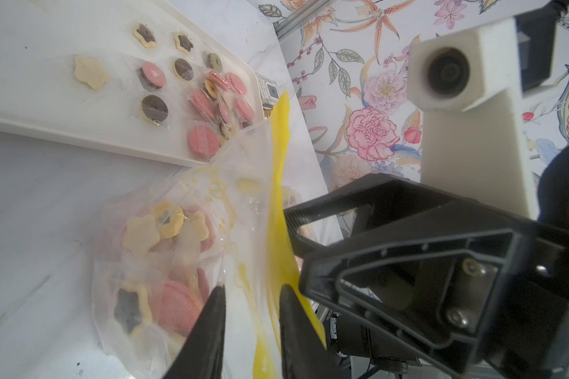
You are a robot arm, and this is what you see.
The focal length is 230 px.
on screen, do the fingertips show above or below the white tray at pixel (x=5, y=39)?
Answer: below
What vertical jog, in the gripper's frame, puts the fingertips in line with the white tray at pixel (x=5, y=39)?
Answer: 9.2 cm up
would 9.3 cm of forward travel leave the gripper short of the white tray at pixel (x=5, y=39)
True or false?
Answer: true
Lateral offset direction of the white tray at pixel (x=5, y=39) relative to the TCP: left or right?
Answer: left
